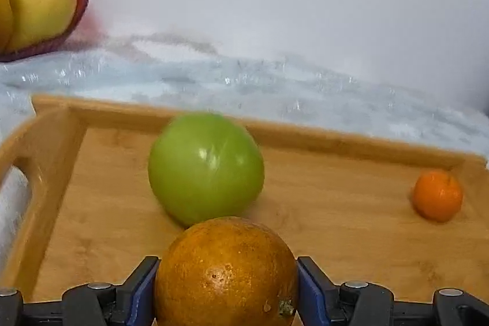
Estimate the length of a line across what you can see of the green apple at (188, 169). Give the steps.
True size ≈ 5.8 cm
Edge pixels: (149, 178), (260, 153)
Size in pixels = √((260 - 149)² + (178 - 153)²) = 114 px
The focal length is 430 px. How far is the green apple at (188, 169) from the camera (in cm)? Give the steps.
Depth = focal length × true size / size in pixels = 430 × 5.8 / 114 = 21.9 cm
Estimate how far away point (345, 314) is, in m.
0.102
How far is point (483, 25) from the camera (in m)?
0.637
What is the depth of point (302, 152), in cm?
32.3
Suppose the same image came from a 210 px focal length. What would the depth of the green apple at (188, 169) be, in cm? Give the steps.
Depth = focal length × true size / size in pixels = 210 × 5.8 / 114 = 10.7 cm
